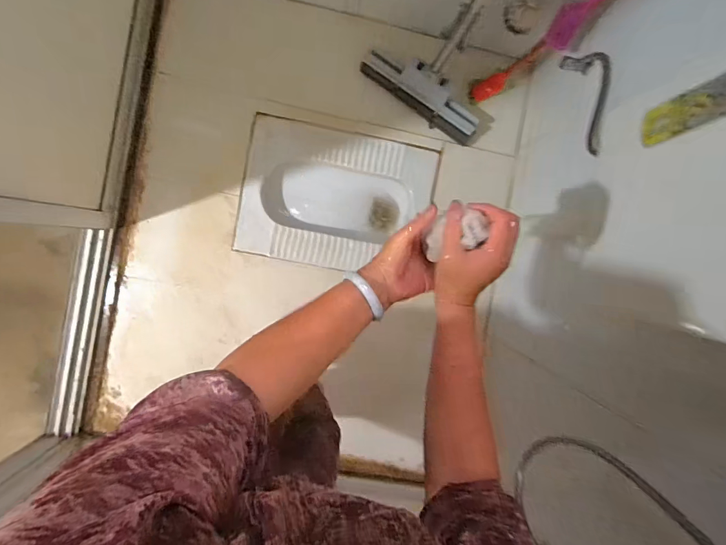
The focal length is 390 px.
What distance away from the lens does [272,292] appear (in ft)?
3.714

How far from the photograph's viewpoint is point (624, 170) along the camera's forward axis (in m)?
0.573

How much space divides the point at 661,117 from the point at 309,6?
2.958 ft

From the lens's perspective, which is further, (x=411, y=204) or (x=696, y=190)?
(x=411, y=204)

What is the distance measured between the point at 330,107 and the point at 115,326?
86.6 centimetres

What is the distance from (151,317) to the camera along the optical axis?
1107mm

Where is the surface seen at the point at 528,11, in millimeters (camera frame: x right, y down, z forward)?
(370, -585, 864)

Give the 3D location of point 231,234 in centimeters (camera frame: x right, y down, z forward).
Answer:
(-38.4, -11.0, 112.5)

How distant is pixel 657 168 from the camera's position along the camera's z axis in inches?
20.34

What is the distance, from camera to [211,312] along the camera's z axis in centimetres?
113.1

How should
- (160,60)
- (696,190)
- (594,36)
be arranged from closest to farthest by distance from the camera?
(696,190) < (594,36) < (160,60)

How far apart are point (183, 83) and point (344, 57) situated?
1.458 ft

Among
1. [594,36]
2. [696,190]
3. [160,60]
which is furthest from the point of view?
[160,60]

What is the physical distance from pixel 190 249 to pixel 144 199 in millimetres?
180

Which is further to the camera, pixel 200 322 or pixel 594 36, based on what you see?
pixel 200 322

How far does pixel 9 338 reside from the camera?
3.801ft

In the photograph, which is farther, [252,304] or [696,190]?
[252,304]

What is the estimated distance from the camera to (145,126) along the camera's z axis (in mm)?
1054

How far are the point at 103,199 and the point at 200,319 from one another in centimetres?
40.3

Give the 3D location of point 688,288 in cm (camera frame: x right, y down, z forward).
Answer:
(40.8, 2.1, 48.3)

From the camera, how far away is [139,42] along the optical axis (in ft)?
3.239

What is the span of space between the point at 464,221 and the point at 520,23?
29.16 inches

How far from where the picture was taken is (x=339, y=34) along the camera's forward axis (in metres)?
1.042
